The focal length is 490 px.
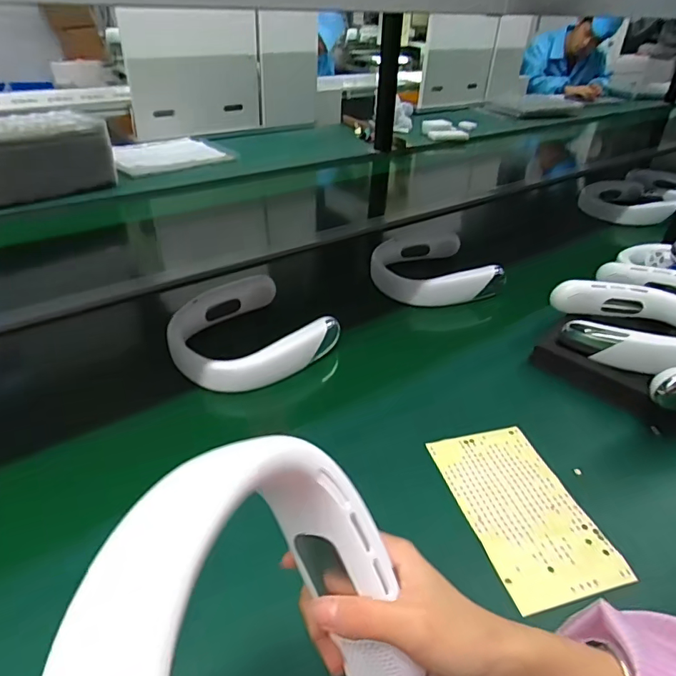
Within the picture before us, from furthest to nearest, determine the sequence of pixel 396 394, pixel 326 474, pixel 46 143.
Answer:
1. pixel 46 143
2. pixel 396 394
3. pixel 326 474

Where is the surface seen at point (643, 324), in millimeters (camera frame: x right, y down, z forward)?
(473, -20, 764)

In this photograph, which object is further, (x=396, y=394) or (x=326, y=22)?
(x=326, y=22)

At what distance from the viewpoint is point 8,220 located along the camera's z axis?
1.09 m

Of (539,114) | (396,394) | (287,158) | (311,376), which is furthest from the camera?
(539,114)

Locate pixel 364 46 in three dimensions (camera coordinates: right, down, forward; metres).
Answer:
(0.132, -1.437, 2.430)

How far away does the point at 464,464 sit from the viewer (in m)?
0.52

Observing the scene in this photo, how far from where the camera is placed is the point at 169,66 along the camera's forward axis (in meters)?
1.45

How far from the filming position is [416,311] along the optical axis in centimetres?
83.6

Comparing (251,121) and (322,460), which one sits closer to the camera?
(322,460)

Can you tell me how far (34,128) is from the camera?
1084mm

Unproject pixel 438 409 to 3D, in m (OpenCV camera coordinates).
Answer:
(0.170, 0.122, 0.836)

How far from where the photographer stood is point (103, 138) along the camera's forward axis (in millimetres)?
1141

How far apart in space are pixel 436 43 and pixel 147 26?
1.12 meters

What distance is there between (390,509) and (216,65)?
1.39m

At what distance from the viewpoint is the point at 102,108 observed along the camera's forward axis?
1.46 m

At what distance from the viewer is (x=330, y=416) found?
100.0cm

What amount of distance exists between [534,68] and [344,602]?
2.83 meters

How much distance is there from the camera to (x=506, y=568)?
16.98 inches

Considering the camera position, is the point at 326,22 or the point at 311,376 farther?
the point at 326,22

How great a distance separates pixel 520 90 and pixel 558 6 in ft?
6.86

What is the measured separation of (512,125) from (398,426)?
68.96 inches

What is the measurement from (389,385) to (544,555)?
1.593ft
